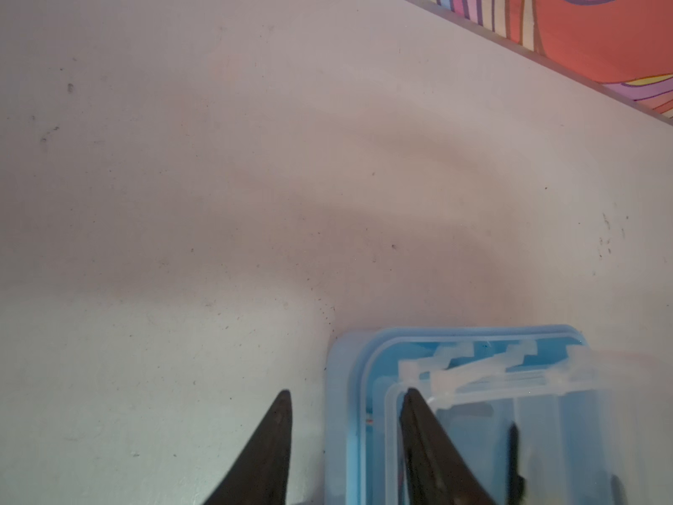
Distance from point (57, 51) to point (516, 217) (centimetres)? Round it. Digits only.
36
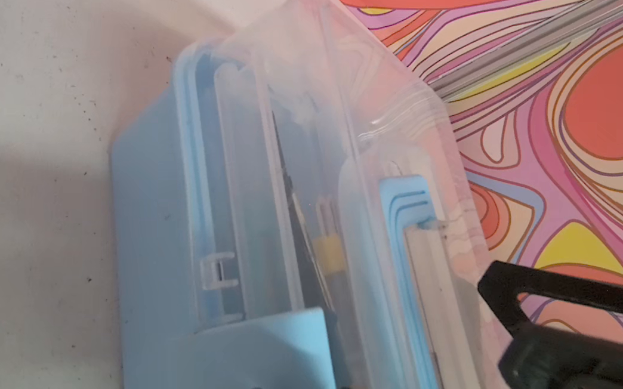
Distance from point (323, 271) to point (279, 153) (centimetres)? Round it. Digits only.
4
